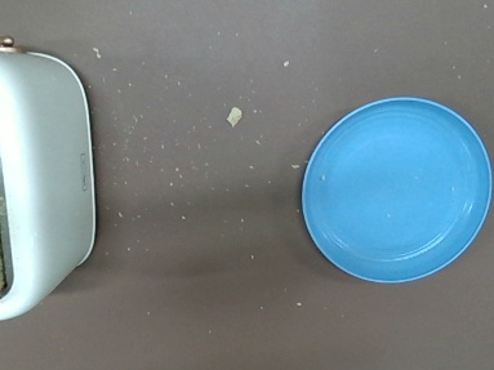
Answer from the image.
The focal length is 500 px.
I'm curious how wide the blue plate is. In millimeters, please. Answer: 196 millimetres.
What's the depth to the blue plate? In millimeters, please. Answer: 536 millimetres.
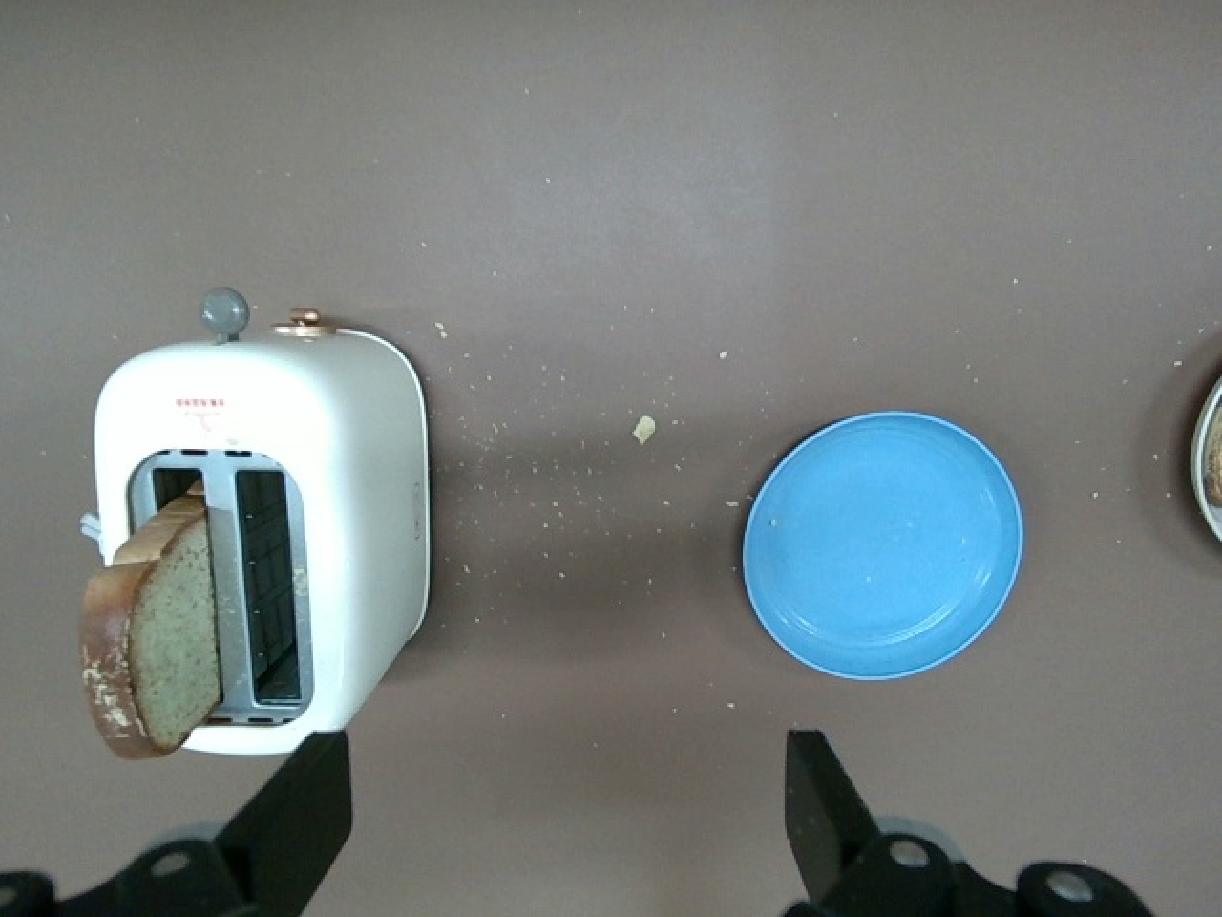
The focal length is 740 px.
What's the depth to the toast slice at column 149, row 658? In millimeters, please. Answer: 326 millimetres.
